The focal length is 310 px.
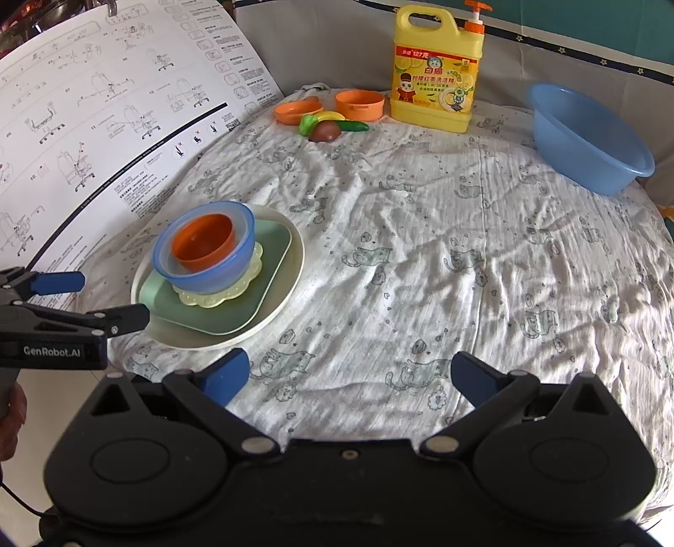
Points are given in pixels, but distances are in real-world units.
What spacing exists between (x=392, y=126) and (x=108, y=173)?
0.486 metres

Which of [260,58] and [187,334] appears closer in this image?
[187,334]

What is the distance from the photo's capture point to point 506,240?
12.98 inches

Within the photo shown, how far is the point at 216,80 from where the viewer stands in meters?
0.540

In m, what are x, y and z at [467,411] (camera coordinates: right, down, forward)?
(0.090, 0.102, 0.210)

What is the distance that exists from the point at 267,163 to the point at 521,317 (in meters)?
0.396

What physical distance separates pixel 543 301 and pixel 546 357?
0.209ft

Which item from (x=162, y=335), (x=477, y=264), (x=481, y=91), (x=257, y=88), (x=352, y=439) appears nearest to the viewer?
(x=352, y=439)

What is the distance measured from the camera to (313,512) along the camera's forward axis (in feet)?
0.129

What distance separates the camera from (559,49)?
0.385m

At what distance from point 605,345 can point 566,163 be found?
31.8 centimetres

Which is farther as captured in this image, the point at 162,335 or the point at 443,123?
the point at 443,123

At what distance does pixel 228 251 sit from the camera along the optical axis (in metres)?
0.262

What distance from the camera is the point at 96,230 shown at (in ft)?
1.178

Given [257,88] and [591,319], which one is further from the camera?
[257,88]

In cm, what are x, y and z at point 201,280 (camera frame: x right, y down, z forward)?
(-12.1, 0.2, 23.8)

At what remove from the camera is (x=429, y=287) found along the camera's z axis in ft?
0.948

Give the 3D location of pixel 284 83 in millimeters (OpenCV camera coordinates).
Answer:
(-170, -513, 699)

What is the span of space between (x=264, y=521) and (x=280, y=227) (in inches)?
11.89

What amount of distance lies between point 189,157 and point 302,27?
43.3cm

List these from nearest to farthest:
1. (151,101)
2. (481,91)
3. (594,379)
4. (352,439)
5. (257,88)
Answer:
(594,379), (352,439), (151,101), (481,91), (257,88)

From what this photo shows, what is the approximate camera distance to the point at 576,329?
249 mm

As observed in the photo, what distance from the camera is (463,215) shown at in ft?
1.167
